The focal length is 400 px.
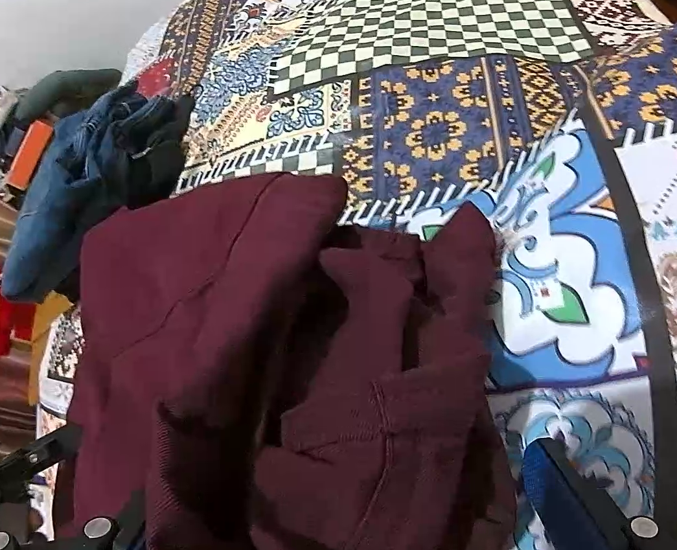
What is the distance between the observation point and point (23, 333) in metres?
0.98

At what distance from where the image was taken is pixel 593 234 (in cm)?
12.7

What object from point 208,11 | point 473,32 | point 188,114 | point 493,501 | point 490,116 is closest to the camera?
point 493,501

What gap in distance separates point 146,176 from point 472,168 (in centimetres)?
29.4

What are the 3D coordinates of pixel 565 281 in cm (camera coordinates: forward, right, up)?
(12.8, 8.1, 0.0)

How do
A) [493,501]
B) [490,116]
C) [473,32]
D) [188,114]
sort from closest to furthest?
[493,501]
[490,116]
[473,32]
[188,114]

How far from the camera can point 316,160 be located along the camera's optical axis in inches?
11.19

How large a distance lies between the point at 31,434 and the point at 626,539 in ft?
6.35

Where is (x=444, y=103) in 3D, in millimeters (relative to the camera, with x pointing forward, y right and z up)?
(255, 71, 121)

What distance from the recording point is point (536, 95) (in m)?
0.22

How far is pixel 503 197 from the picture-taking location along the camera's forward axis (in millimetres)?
188

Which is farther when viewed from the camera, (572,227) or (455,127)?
(455,127)

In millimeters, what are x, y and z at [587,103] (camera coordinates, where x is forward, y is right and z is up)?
(158, 119, 91)

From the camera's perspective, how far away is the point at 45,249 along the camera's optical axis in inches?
12.38

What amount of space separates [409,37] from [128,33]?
1.53 m

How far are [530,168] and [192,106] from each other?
0.38 meters

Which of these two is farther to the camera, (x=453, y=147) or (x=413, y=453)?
(x=453, y=147)

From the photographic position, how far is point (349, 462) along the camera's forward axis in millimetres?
90

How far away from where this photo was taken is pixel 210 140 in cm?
33.9

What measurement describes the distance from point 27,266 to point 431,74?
419 mm

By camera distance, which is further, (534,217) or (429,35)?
(429,35)

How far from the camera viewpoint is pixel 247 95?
33.3cm

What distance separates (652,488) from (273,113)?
339 mm
